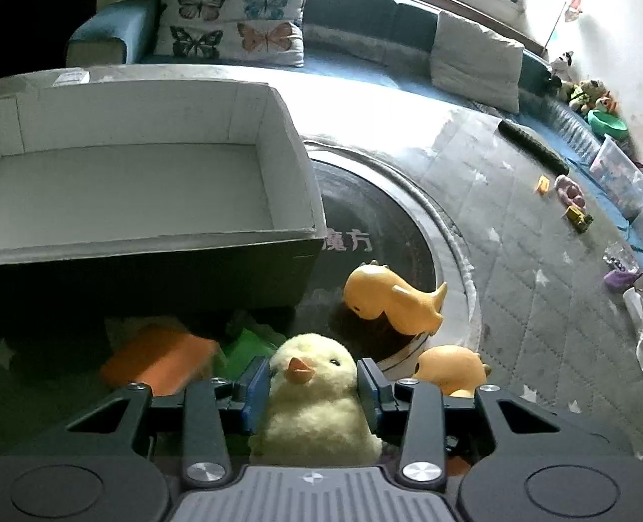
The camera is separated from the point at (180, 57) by 119.2 cm.
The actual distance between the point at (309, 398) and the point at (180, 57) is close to 145.0 cm.
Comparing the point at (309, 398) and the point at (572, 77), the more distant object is the point at (572, 77).
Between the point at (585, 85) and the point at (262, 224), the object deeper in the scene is the point at (585, 85).
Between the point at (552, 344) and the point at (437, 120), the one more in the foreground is the point at (552, 344).
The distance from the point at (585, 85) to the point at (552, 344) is 235.3 cm.
